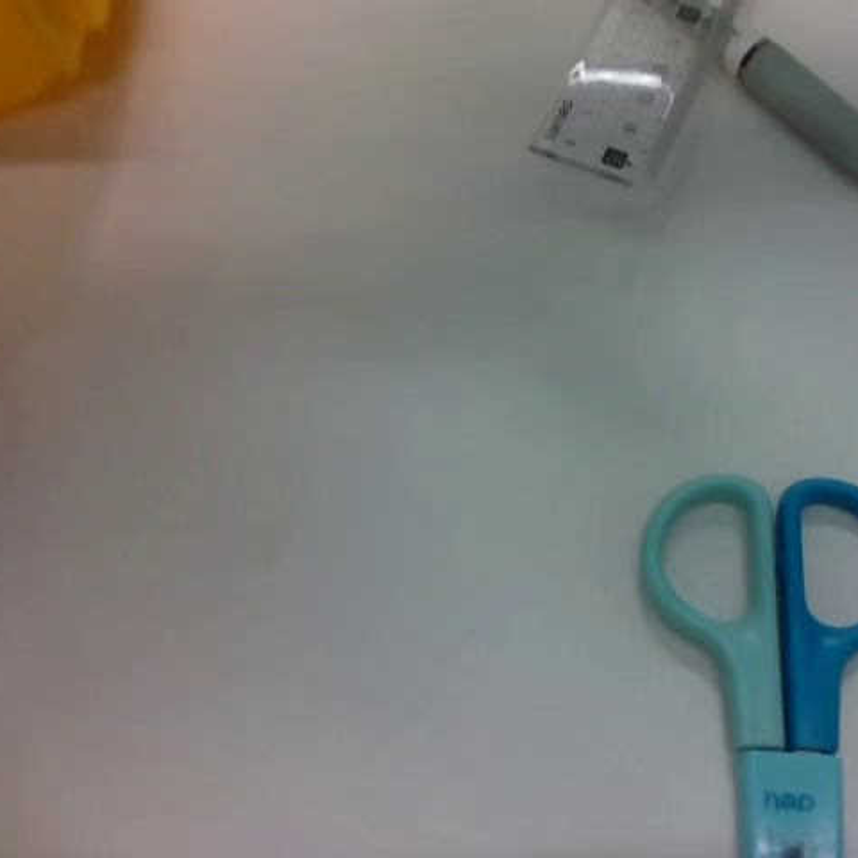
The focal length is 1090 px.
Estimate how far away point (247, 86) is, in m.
0.282
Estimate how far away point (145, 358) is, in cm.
25.2
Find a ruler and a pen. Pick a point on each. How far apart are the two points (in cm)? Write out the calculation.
Ruler: at (622, 106), depth ~ 24.8 cm
Pen: at (765, 70), depth ~ 26.1 cm
Difference in the image plane ~ 3.7 cm
Depth difference = 26.1 - 24.8 = 1.3 cm
Total distance = sqrt(difference in the image plane**2 + depth difference**2) = sqrt(3.7**2 + 1.3**2) = 3.9 cm
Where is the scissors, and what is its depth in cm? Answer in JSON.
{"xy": [780, 660], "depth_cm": 21.2}
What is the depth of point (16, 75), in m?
0.255
